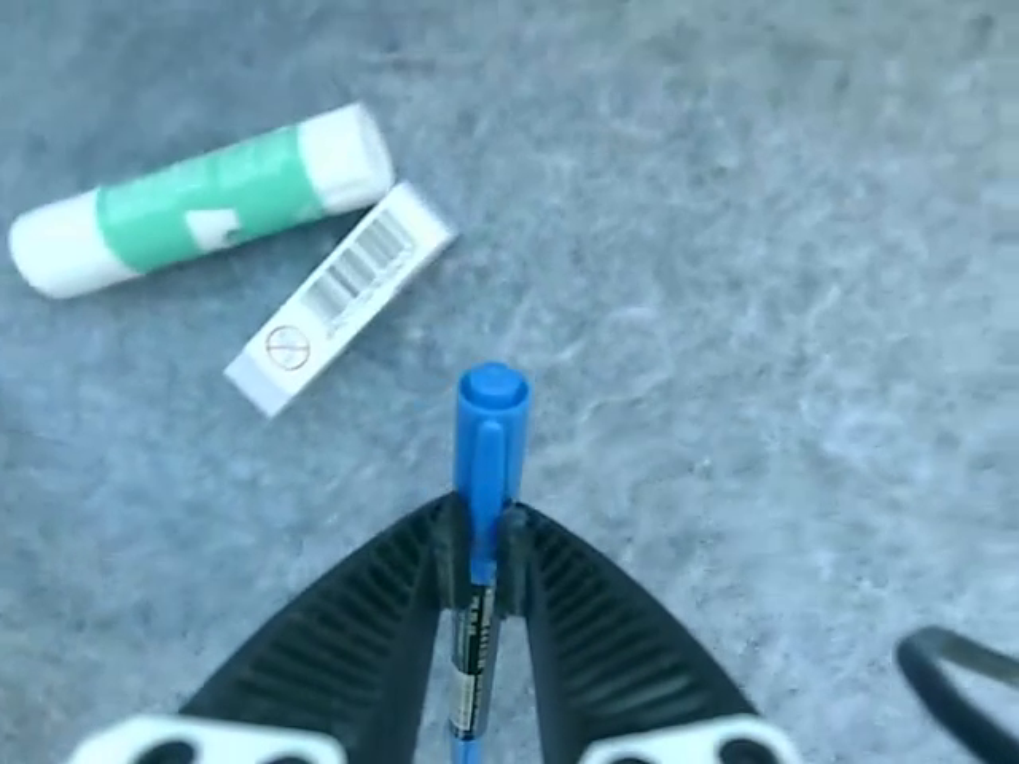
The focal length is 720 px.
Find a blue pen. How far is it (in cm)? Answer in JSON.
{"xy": [494, 393], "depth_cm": 10.9}
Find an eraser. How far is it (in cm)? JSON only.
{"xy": [402, 234], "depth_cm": 15.0}
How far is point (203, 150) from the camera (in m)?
0.163
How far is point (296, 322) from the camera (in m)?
0.158
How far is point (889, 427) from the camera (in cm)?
16.9
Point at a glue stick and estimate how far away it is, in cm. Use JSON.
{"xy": [316, 167], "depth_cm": 14.6}
